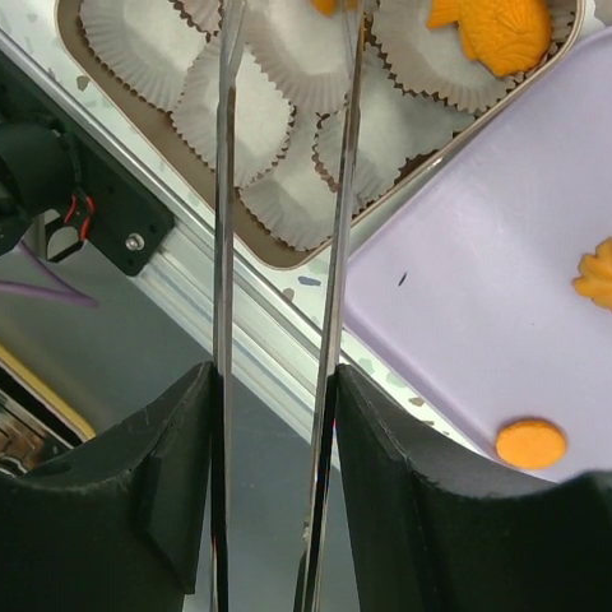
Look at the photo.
If the rule is 'grab the plain orange disc at (x=528, y=445) unless it is closer to the camera than the orange fish-shaped cookie at (x=505, y=35)', should the plain orange disc at (x=528, y=445) be grabbed? Yes.
Which half of the photo could you skip when looking for the orange fish-shaped cookie at (x=505, y=35), right or left? Left.
If the plain orange disc at (x=528, y=445) were pushed to the right in the image, would it end up nearer the photo's centre? No.
Where would you grab the plain orange disc at (x=528, y=445), its left or right side, to pull it in toward the middle of the image? Left.
Would a line sliding down from the top of the photo reach the orange fish-shaped cookie at (x=505, y=35) before the plain orange disc at (x=528, y=445)? Yes.
